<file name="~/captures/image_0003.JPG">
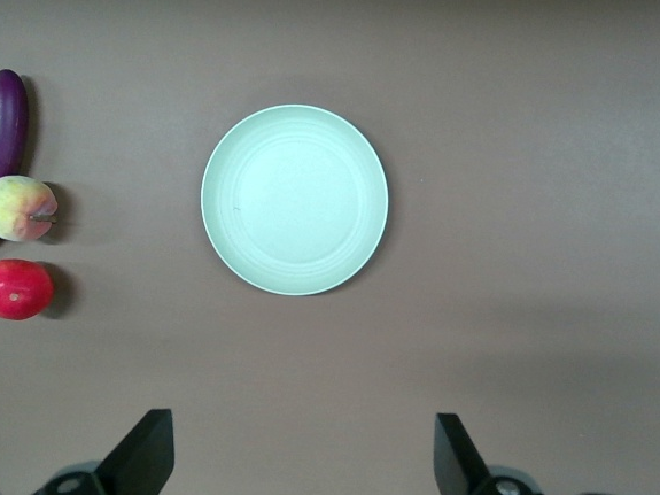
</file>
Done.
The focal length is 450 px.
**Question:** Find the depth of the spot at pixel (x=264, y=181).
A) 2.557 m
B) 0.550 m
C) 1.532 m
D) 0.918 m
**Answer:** B

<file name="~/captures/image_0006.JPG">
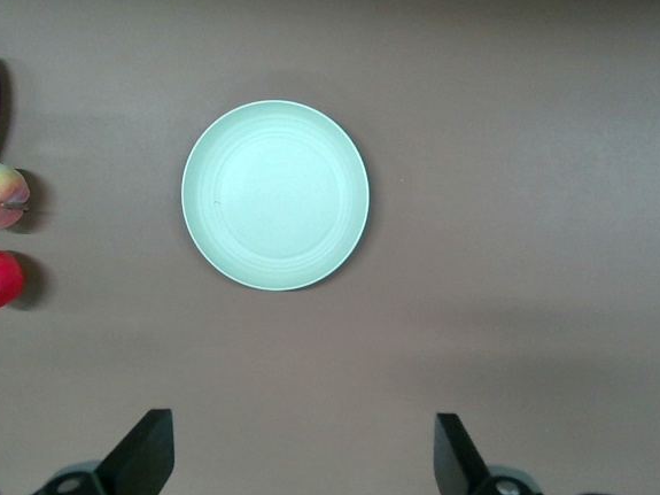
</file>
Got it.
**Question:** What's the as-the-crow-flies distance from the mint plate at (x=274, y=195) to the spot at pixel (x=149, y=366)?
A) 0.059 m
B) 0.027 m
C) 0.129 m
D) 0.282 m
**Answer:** D

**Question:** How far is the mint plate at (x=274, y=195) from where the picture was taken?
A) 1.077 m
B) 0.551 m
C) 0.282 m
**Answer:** B

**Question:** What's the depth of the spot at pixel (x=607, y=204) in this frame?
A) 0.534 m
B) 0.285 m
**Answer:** A

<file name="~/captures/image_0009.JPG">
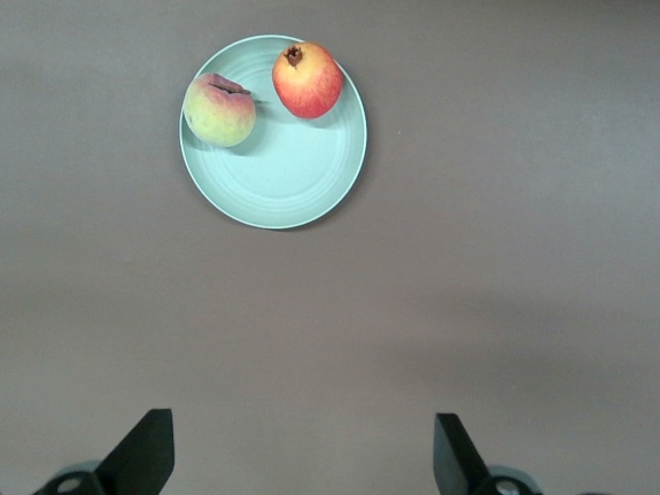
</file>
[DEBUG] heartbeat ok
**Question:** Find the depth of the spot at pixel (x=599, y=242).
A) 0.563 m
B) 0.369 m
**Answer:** A

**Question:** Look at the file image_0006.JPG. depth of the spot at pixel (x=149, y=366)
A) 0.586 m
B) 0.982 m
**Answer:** A

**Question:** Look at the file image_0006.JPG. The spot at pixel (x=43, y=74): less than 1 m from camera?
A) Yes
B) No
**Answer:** A

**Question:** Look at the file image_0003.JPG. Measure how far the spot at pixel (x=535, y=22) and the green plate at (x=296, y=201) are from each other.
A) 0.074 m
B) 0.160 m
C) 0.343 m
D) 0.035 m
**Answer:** C

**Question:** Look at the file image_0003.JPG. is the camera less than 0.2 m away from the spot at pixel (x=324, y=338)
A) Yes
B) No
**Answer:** B

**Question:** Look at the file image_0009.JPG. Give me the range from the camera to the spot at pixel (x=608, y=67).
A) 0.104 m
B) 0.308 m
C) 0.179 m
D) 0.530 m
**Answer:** D

